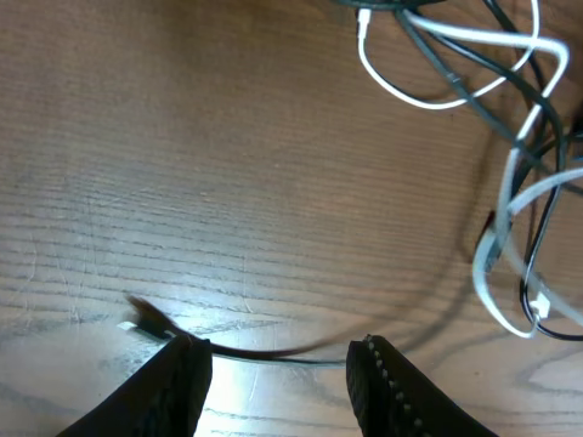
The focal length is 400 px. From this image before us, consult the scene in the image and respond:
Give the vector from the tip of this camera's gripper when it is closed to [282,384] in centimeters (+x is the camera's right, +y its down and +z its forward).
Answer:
(-0.3, 7.9, 17.3)

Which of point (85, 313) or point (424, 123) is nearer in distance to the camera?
point (85, 313)

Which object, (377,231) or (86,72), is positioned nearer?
(86,72)

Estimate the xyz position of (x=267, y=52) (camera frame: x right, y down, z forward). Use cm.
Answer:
(-1.3, -9.0, 21.4)

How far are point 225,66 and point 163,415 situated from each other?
7.17 inches

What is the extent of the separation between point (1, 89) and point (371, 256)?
8.86 inches

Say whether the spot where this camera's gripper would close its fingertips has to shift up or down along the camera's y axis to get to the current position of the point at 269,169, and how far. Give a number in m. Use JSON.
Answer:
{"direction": "up", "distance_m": 0.062}

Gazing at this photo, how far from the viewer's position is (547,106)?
269 mm

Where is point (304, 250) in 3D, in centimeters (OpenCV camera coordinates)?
(0.8, 2.0, 24.8)

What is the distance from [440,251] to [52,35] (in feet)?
0.857

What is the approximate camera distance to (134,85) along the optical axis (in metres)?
0.201

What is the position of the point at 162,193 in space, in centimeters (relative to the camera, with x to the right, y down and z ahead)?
(-7.2, -1.4, 21.7)

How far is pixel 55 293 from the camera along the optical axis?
215 millimetres

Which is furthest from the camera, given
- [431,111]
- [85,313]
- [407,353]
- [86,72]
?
[407,353]

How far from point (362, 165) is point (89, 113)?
6.14 inches

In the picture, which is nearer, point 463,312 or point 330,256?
point 330,256

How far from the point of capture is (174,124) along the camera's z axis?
210mm

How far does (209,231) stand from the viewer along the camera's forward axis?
22.9 centimetres

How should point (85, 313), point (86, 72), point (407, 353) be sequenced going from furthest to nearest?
point (407, 353) > point (85, 313) > point (86, 72)

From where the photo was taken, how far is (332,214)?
0.247 meters

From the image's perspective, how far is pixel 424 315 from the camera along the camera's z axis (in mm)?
285

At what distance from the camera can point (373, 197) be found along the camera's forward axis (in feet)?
0.827

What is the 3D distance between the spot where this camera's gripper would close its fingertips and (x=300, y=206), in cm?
15.1

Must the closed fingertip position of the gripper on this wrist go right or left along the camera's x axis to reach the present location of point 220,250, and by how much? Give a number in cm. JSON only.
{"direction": "left", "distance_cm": 3.9}

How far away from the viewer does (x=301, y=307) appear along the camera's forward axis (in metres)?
0.257

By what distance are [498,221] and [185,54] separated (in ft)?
0.768

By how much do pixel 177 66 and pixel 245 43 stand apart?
3.8 centimetres
